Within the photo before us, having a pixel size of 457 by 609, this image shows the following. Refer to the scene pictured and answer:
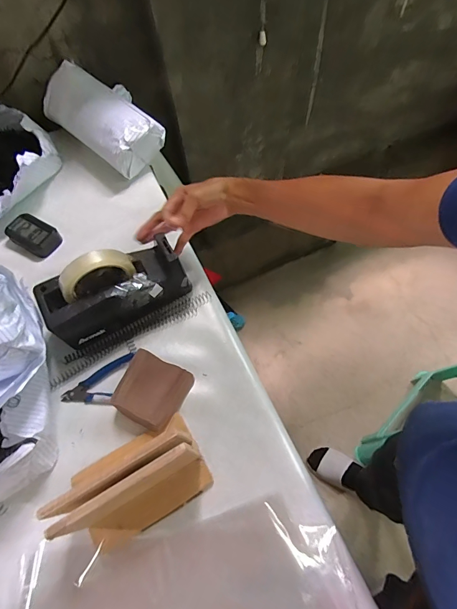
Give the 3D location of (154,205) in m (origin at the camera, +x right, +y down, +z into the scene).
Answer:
(-0.138, -0.184, 0.660)

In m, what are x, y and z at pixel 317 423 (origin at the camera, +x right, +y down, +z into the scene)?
(0.322, 0.430, 1.289)

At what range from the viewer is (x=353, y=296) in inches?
60.54

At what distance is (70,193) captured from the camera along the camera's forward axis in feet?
2.229

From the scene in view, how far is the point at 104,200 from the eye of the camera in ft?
2.211

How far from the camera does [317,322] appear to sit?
1.489 meters

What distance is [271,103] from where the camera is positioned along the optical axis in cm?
95.5

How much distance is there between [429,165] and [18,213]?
1.522 metres

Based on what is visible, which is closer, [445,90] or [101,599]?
[101,599]

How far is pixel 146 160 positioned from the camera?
2.224 ft

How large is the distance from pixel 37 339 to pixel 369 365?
4.086ft

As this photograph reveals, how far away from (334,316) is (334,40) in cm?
95.0

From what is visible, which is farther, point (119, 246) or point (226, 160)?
point (226, 160)

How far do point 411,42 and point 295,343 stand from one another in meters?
1.043

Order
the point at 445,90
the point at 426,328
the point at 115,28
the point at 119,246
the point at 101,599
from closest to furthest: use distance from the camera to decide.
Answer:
the point at 101,599 < the point at 119,246 < the point at 115,28 < the point at 445,90 < the point at 426,328

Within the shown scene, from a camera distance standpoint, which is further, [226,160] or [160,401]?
[226,160]

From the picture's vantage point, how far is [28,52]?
0.696 m

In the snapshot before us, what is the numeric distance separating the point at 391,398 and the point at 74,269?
122.9 cm

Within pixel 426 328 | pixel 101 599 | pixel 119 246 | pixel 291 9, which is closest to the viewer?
pixel 101 599

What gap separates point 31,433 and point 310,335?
118.8 centimetres

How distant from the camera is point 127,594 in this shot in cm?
41.8

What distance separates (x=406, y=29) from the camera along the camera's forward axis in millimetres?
985

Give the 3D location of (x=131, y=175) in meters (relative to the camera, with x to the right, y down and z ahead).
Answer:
(-0.187, -0.248, 0.683)
